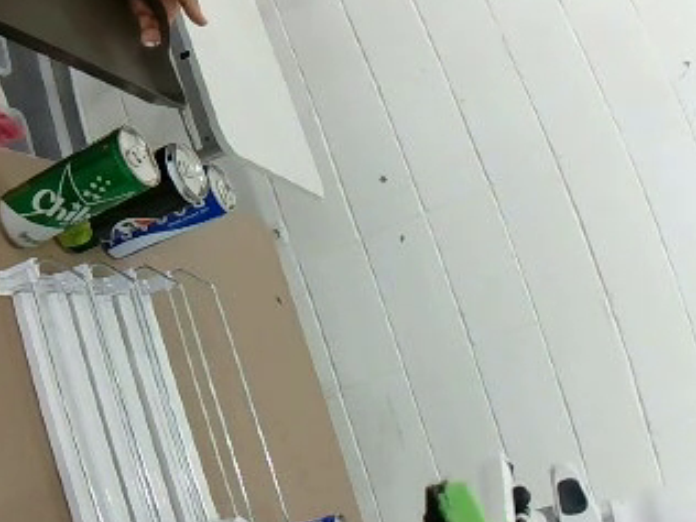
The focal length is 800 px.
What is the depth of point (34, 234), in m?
0.626
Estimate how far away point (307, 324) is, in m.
2.199
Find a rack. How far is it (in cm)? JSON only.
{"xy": [133, 351], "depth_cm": 73.2}
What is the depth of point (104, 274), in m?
0.750
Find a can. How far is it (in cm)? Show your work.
Pixel: (117, 168)
Edge pixels: (63, 162), (91, 217)
Span in pixels = sqrt((91 - 63)^2 + (217 - 162)^2) = 62 px
Physical span ≈ 4.7 cm
Distance = focal length * physical span / span in pixels = 800 * 4.7 / 62 = 60.6 cm
